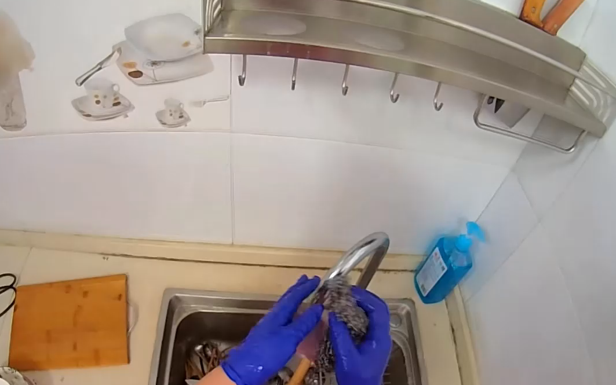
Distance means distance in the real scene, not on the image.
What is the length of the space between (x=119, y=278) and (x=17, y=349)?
1.101 feet

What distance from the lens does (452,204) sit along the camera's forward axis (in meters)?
0.764

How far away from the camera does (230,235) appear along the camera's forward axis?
0.811m

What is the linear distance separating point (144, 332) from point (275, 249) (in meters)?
0.371

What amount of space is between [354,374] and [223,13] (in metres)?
0.475

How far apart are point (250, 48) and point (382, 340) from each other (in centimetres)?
34.4

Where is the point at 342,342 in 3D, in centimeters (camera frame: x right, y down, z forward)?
(4.0, 16.2, 36.4)

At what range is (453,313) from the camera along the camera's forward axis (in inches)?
32.26

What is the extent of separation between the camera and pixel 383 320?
1.221 feet

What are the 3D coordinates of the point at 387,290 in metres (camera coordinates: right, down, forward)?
(0.221, 0.264, 0.937)

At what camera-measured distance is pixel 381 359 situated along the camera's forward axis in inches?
14.10

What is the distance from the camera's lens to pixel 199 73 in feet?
1.710

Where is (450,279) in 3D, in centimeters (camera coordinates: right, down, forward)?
(34.3, 19.9, 78.4)

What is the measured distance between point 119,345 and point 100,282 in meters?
0.174

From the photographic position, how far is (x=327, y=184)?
28.06 inches

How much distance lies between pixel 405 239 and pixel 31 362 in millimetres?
963

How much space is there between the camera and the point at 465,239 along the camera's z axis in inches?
28.81

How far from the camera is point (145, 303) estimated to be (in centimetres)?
73.2
